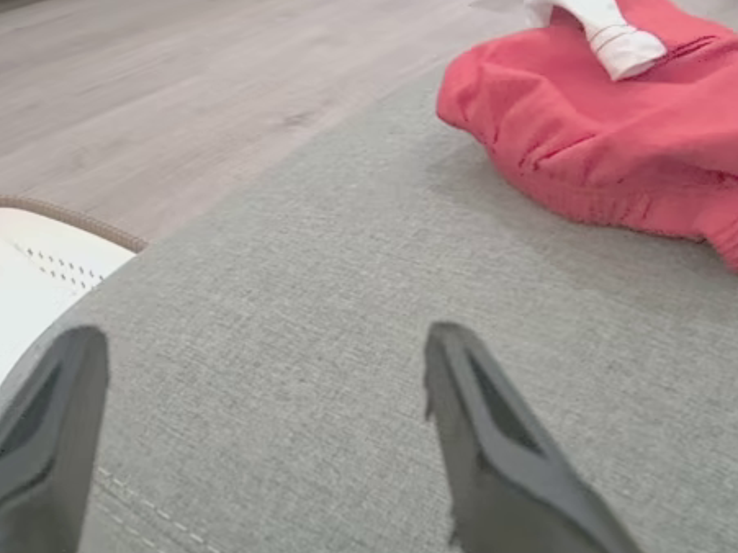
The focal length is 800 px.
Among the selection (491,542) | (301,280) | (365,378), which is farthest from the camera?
(301,280)

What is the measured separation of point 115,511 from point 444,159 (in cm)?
19.7

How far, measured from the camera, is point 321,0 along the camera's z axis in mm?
1767

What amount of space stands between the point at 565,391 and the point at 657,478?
3.3cm

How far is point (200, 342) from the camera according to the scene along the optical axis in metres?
0.254

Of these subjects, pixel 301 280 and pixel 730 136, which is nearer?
pixel 730 136

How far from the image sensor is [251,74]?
4.569 feet

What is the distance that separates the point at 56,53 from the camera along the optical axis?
1457 mm

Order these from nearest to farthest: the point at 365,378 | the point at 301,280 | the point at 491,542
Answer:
the point at 491,542
the point at 365,378
the point at 301,280

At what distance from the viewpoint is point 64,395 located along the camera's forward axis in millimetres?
85

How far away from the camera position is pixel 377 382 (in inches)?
9.25

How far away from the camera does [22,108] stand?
4.060 feet

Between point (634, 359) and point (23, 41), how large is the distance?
1.541 metres

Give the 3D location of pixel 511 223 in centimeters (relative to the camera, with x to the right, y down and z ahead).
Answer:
(5.0, -1.9, 29.7)

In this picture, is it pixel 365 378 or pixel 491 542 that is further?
pixel 365 378

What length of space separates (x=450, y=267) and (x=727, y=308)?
8.3 centimetres

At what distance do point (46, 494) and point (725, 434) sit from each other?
0.188 meters

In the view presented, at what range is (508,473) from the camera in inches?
3.21

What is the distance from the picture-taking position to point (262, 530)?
0.673 ft

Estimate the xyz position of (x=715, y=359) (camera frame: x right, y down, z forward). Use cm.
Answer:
(9.6, 2.3, 23.8)

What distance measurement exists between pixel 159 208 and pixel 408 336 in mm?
813

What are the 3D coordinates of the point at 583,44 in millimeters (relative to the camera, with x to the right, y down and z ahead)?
(78, -85, 308)
